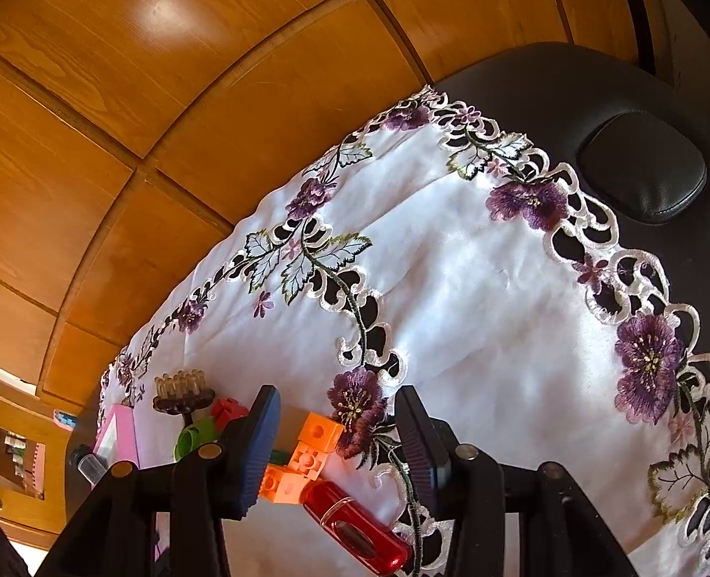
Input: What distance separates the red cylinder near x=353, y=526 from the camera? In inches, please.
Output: 5.0 in.
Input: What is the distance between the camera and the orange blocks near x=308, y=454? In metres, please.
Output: 0.162 m.
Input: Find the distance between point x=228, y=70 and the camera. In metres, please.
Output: 0.291 m.
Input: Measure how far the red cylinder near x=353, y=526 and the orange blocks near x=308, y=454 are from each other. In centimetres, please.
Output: 5.3 cm.
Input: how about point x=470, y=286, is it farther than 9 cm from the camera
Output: Yep.
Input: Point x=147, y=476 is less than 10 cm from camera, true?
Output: Yep.
